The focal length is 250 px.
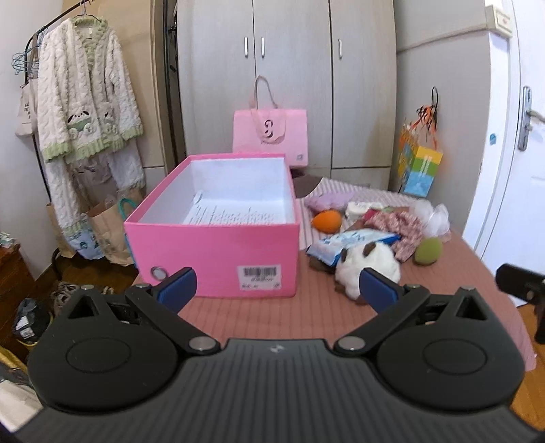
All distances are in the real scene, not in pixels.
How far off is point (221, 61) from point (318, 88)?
462mm

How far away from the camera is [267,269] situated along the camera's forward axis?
0.928ft

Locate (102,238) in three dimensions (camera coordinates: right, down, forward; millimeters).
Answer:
(-837, 136, 1027)

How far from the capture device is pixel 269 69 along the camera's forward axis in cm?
101.1

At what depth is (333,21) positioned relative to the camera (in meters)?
0.912

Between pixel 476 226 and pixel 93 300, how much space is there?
3.152 feet

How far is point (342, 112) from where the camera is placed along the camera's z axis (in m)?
1.121

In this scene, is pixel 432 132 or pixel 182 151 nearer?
pixel 432 132

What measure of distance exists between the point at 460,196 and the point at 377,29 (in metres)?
0.869

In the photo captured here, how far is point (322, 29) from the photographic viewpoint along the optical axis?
0.931 meters

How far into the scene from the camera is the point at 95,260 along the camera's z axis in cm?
134.2

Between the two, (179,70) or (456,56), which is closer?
(456,56)

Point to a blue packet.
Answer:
[341, 245]

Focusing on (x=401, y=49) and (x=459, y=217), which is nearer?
(x=459, y=217)

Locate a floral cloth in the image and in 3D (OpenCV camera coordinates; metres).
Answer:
[399, 223], at (0.203, 0.022, 0.382)

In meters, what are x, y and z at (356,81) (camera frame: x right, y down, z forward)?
(0.385, -0.611, 1.052)

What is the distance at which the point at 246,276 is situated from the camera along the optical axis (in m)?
0.289

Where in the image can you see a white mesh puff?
(436, 216)

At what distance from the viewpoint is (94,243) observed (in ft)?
3.606

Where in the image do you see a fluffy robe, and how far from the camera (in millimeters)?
(85, 99), 751 millimeters

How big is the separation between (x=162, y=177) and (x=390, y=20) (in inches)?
58.07

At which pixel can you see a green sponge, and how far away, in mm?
(428, 251), 342 mm

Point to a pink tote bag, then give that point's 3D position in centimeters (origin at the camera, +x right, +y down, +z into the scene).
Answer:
(271, 133), at (-1.5, -32.4, 103.8)
